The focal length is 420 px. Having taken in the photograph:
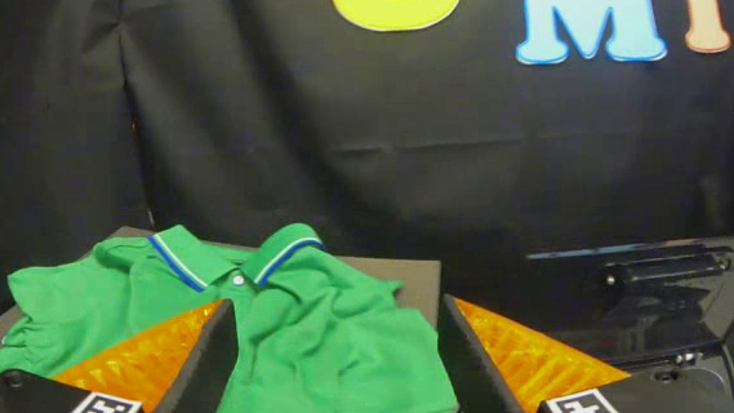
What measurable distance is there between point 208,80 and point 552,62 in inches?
30.22

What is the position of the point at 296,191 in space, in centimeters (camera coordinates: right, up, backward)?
(-16.2, 3.7, -96.1)

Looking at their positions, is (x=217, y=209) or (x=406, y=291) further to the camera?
(x=217, y=209)

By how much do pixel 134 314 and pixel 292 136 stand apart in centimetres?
66.3

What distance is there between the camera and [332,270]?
13.44 inches

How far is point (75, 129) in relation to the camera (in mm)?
720

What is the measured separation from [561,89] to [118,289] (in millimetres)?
913

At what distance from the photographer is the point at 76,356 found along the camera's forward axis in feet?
0.855

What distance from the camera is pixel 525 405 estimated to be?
0.085 metres

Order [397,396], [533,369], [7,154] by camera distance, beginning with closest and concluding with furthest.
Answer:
[533,369] < [397,396] < [7,154]

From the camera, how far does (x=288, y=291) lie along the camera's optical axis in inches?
12.51

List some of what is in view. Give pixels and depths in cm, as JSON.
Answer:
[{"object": "washing machine", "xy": [657, 279], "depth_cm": 36.9}, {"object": "grey tabletop", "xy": [412, 284], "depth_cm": 36.5}, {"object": "green polo shirt", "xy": [283, 355], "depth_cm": 26.7}]

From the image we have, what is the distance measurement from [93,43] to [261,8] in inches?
15.51

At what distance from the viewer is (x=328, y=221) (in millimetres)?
987

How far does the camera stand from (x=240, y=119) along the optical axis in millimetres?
889

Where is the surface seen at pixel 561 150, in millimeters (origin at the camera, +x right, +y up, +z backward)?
(446, 131, -888)

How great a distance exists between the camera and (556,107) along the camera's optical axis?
85.3cm

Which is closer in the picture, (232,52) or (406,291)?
(406,291)
